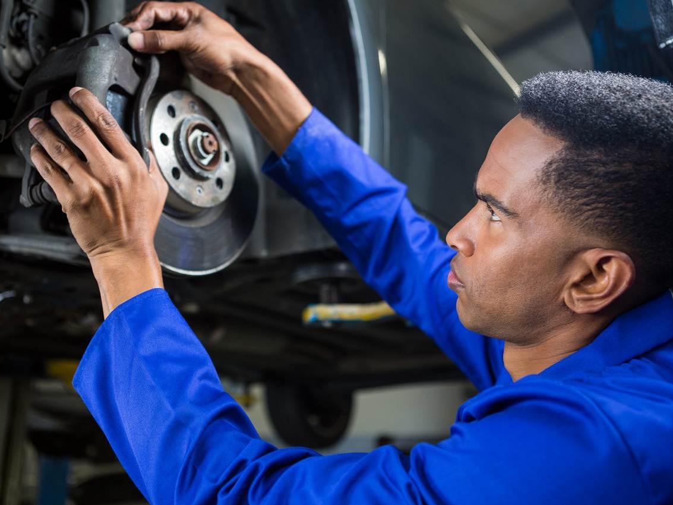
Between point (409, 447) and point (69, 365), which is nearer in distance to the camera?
point (69, 365)

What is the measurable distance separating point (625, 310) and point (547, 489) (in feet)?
0.83

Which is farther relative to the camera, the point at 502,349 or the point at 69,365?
the point at 69,365

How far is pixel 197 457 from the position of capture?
0.64m

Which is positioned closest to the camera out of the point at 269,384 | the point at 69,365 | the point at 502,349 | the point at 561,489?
the point at 561,489

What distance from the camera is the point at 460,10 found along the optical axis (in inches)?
42.8

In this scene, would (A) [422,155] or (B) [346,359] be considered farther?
(B) [346,359]

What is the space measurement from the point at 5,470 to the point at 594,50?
182cm

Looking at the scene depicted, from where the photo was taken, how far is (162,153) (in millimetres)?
873

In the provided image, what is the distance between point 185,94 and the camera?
0.94 m

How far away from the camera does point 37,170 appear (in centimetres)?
77

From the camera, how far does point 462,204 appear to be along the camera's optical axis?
1.21 m

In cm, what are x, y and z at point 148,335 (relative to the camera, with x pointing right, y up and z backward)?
(-19, -8, -70)

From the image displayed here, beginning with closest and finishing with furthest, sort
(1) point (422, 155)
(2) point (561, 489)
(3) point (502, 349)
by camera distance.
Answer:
(2) point (561, 489) < (3) point (502, 349) < (1) point (422, 155)

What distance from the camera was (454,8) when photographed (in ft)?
3.57

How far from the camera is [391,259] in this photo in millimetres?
1041

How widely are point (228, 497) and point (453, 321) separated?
0.48m

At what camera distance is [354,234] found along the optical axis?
104 cm

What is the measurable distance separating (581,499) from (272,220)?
768mm

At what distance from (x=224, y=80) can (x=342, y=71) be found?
0.69 ft

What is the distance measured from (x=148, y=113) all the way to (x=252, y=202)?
24 centimetres

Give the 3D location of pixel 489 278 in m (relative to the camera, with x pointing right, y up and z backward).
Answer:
(0.16, -0.03, -0.73)

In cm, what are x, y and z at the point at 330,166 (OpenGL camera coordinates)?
(-1, 13, -101)
